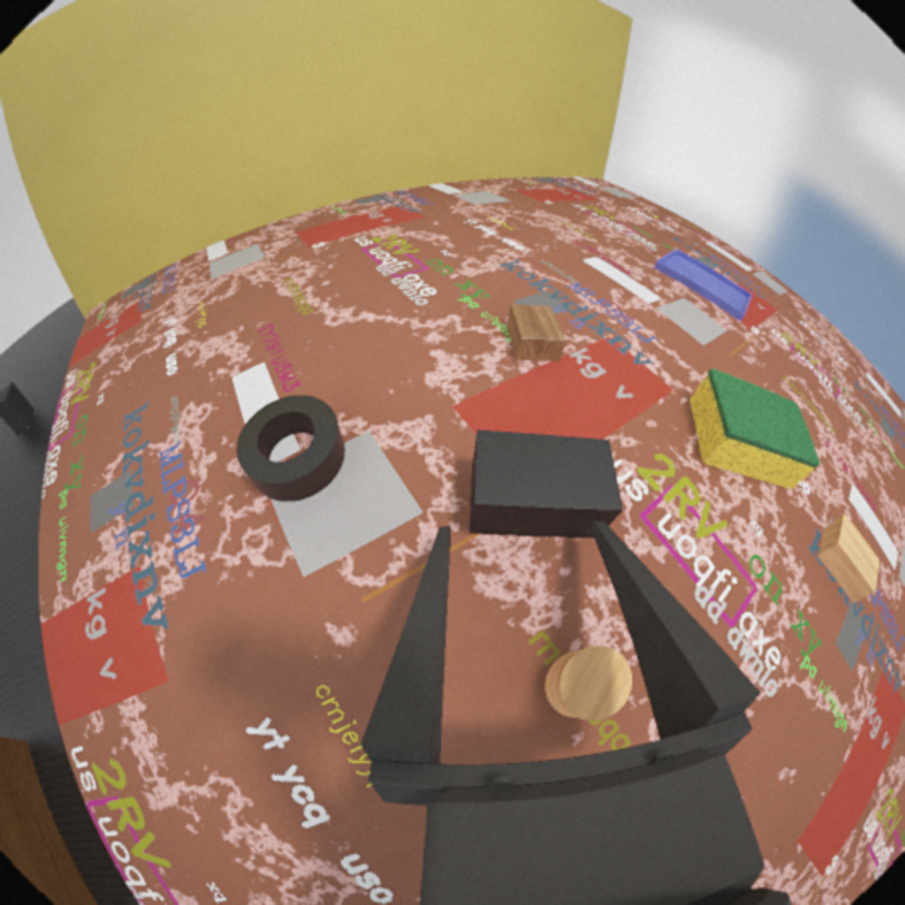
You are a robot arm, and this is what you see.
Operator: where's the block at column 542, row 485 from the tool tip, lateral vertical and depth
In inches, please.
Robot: 0.3 in to the right / 0.7 in up / 0.2 in forward
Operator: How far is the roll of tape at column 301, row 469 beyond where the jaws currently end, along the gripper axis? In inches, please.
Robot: 0.7 in
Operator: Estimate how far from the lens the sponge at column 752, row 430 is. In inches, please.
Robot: 6.9 in
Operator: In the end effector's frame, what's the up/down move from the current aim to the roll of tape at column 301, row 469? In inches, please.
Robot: 0.7 in up
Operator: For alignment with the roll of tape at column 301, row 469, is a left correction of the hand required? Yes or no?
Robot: Yes
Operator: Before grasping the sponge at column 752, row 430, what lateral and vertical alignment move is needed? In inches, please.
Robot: 5.8 in to the right / 1.4 in up
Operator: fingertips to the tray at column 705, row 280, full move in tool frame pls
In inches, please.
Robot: 10.9 in to the right / 6.0 in up / 11.4 in forward
